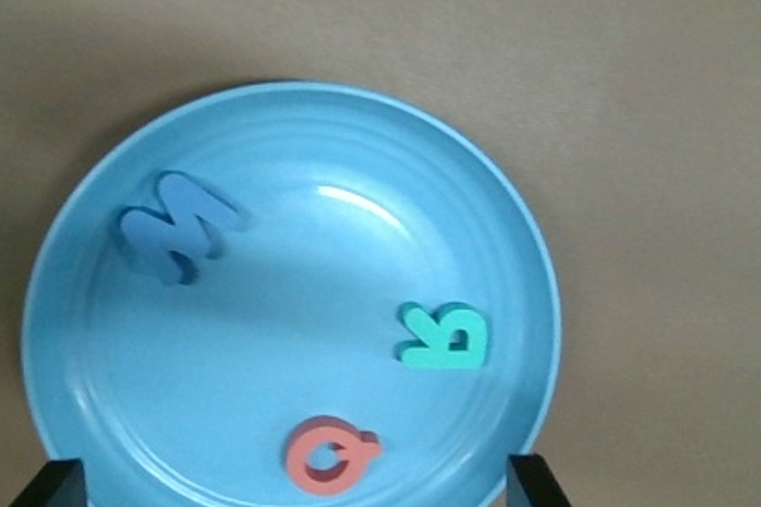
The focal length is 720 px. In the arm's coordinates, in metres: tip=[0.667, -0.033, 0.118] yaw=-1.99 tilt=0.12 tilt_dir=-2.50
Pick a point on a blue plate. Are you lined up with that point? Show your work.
Blue plate: at (286, 332)
Where the gripper would land: (283, 307)
Gap right in the picture ≈ 0.001 m
Gap up in the picture ≈ -0.010 m
Picture right, in the arm's axes = (cos(yaw), sin(yaw)) = (cos(-1.99), sin(-1.99)) = (-0.407, -0.913)
Picture up, in the arm's axes = (-sin(yaw), cos(yaw)) = (0.913, -0.407)
Move = gap right * picture right + gap up * picture up = 0.001 * (-0.407, -0.913) + (-0.010) * (0.913, -0.407) = (-0.010, 0.003) m
New position = tip + move = (0.667, -0.033) + (-0.010, 0.003) = (0.657, -0.030) m
Distance to move = sqrt((-0.010)^2 + 0.003^2) = 0.010 m
Lined up (within 0.02 m)? 0.010 < 0.02, so yes
